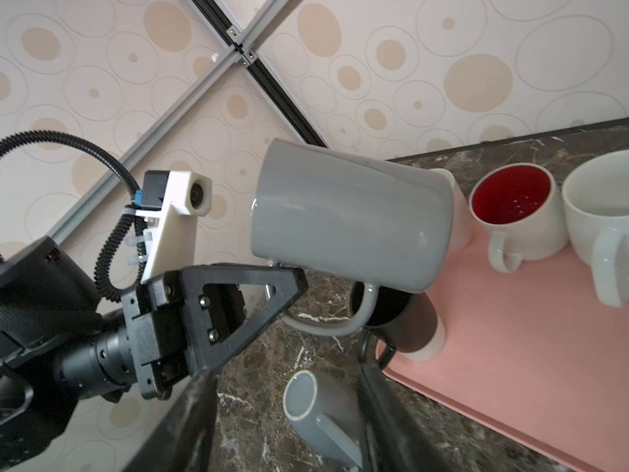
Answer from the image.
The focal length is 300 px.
In a depth visualization where nearer surfaces are drawn brighter, which would appear brighter, the handle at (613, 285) or the mug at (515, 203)?
A) the mug
B) the handle
B
Would the mug be in the half of this photo touching the neighbouring image if the neighbour went on the left?
A) no
B) yes
A
Does a rightward nudge carry the mug toward the centre or away from the centre of the image?
A) toward the centre
B) away from the centre
B
Suppose a lens blur is added that grows stronger with distance from the camera. Which of the handle or the mug would be more blurred?
A) the mug
B) the handle
A
From the camera's perspective, if the gripper moves sideways to knock the handle aside, is the gripper side farthest from the handle its right or left?
A) right
B) left
B
